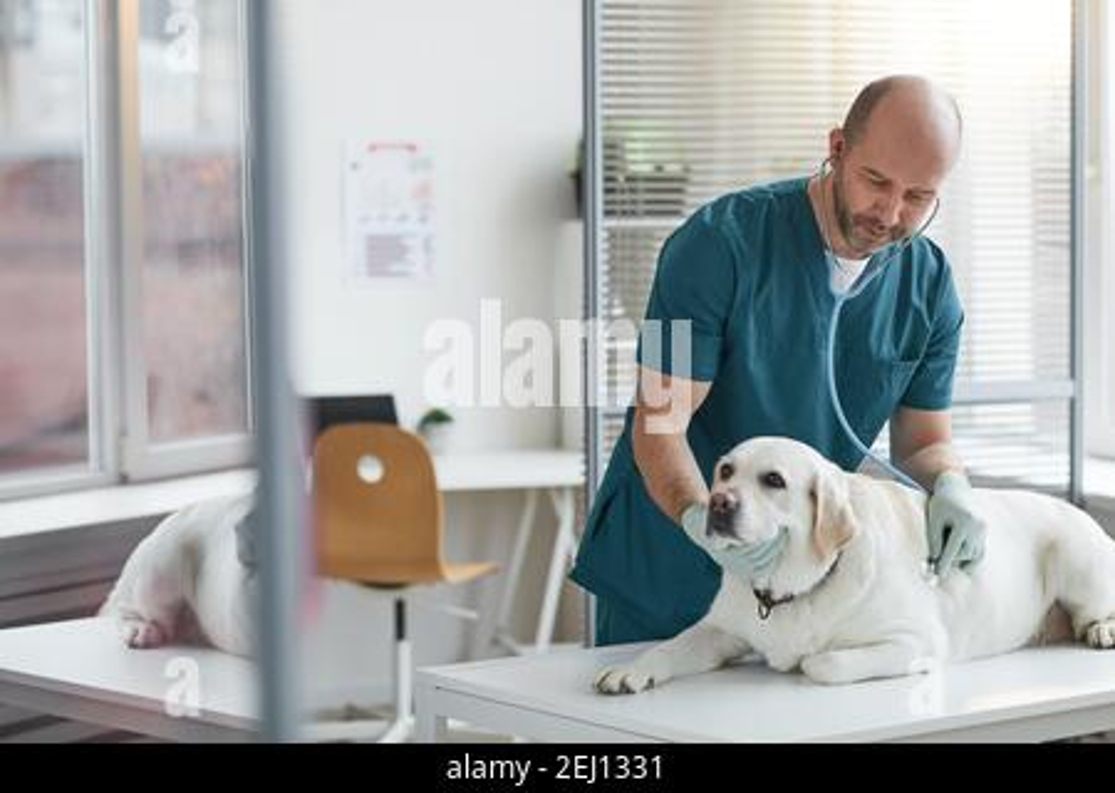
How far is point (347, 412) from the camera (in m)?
7.380
